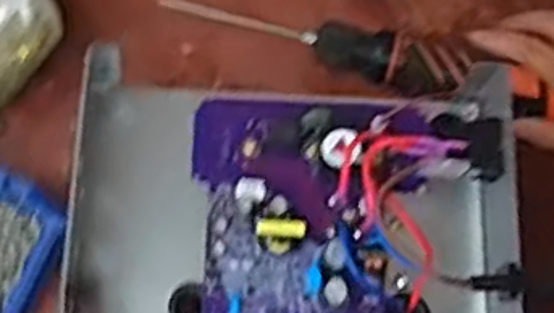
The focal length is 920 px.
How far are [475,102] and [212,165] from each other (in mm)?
155

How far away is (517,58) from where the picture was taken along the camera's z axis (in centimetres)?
66.3

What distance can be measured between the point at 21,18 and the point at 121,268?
0.610ft

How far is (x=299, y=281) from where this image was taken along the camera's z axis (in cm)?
51.3

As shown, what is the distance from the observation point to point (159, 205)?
1.743ft

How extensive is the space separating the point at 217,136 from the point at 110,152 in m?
0.06

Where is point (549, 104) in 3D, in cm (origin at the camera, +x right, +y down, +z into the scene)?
(19.0, -3.7, 66.0)

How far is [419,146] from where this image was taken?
19.89 inches

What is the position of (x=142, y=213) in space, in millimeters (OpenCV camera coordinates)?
(-77, 33, 529)

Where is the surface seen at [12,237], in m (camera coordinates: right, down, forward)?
(-0.185, 0.057, 0.636)

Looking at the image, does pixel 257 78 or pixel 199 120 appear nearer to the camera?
pixel 199 120

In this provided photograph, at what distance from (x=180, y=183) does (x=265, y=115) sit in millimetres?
64

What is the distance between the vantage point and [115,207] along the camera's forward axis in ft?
1.73

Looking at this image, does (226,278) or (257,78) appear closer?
(226,278)

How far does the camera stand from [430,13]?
71.3cm

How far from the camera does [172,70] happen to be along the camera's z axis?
2.288ft

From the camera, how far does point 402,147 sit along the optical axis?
1.658 ft

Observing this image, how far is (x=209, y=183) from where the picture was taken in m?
0.53

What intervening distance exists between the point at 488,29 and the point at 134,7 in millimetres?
267

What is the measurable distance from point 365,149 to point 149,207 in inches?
5.04

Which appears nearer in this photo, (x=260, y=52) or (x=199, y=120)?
(x=199, y=120)
